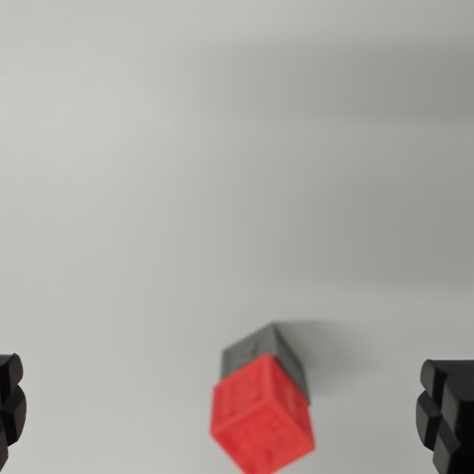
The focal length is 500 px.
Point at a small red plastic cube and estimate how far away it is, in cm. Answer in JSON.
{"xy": [260, 417], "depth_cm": 34.3}
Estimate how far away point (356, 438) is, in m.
0.473
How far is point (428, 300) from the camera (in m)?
0.425
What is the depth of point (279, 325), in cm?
43.8
